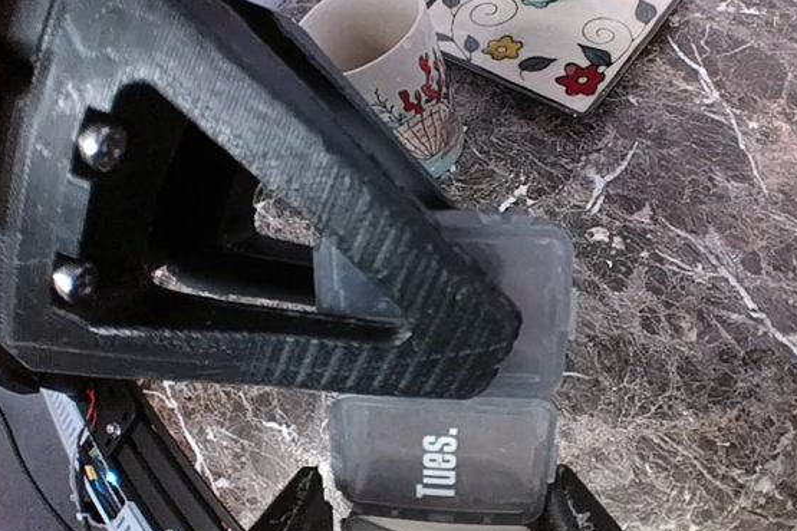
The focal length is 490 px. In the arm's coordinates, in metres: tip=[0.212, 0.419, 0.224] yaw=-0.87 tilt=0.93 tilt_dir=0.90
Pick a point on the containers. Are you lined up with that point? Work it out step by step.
Containers: at (443, 458)
Going straight down, the gripper lands at: (433, 490)
Error right in the image ≈ 0.007 m
Error up in the image ≈ 0.006 m
Image right, in the arm's axes = (cos(yaw), sin(yaw)) = (cos(-0.87), sin(-0.87)) = (0.645, -0.764)
Image up, in the arm's axes = (-sin(yaw), cos(yaw)) = (0.764, 0.645)
Move = error right × image right + error up × image up = 0.007 × (0.645, -0.764) + 0.006 × (0.764, 0.645) = (0.009, -0.001) m
New position = tip + move = (0.212, 0.419) + (0.009, -0.001) = (0.221, 0.418) m
Distance to move = √(0.009² + (-0.001)²) = 0.009 m
Lined up (within 0.02 m)? 0.009 < 0.02, so yes
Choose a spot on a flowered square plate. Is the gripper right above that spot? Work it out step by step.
Flowered square plate: at (625, 10)
Going straight down, the gripper lands at: (433, 490)
Error right in the image ≈ 0.129 m
Error up in the image ≈ 0.364 m
Image right, in the arm's axes = (cos(yaw), sin(yaw)) = (cos(-0.87), sin(-0.87)) = (0.645, -0.764)
Image up, in the arm's axes = (-sin(yaw), cos(yaw)) = (0.764, 0.645)
Move = error right × image right + error up × image up = 0.129 × (0.645, -0.764) + 0.364 × (0.764, 0.645) = (0.361, 0.136) m
New position = tip + move = (0.212, 0.419) + (0.361, 0.136) = (0.573, 0.555) m
Distance to move = √(0.361² + 0.136²) = 0.386 m
Lined up (within 0.02 m)? 0.386 ≥ 0.02, so no
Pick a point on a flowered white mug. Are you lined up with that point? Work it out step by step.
Flowered white mug: at (388, 53)
Going straight down, the gripper lands at: (433, 490)
Error right in the image ≈ -0.045 m
Error up in the image ≈ 0.215 m
Image right, in the arm's axes = (cos(yaw), sin(yaw)) = (cos(-0.87), sin(-0.87)) = (0.645, -0.764)
Image up, in the arm's axes = (-sin(yaw), cos(yaw)) = (0.764, 0.645)
Move = error right × image right + error up × image up = -0.045 × (0.645, -0.764) + 0.215 × (0.764, 0.645) = (0.135, 0.173) m
New position = tip + move = (0.212, 0.419) + (0.135, 0.173) = (0.347, 0.592) m
Distance to move = √(0.135² + 0.173²) = 0.219 m
Lined up (within 0.02 m)? 0.219 ≥ 0.02, so no
